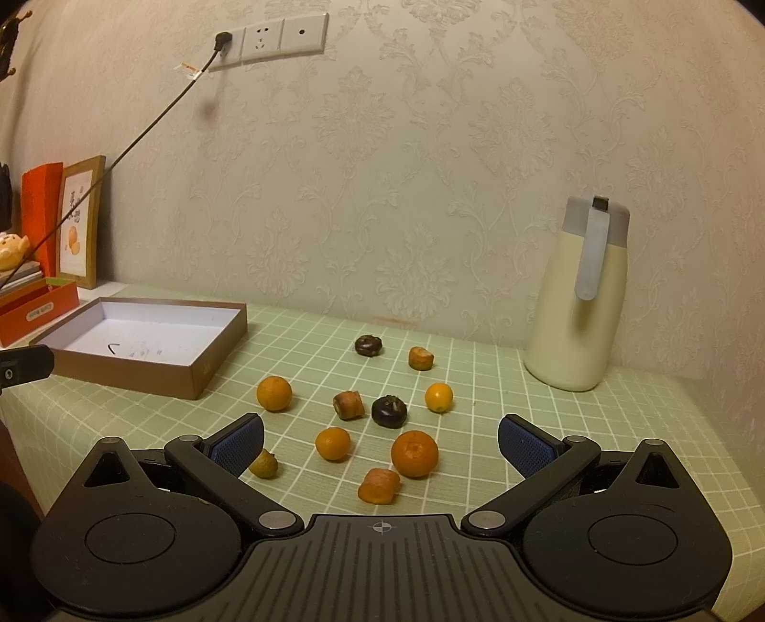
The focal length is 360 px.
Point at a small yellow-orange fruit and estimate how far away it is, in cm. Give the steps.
Pixel: (439, 397)
Edges: (438, 382), (438, 414)
Span in pixels = 414 - 382 = 32 px
Real span ≈ 3.7 cm
Depth = focal length * real span / span in pixels = 360 * 3.7 / 32 = 41.6 cm
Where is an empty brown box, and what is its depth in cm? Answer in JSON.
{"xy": [201, 371], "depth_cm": 38.9}
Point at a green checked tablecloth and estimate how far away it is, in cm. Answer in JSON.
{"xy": [478, 431], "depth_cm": 38.2}
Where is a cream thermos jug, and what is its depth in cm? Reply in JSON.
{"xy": [581, 297], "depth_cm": 37.8}
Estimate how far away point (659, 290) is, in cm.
50.4
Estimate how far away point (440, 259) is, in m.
0.589
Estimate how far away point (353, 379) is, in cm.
46.2
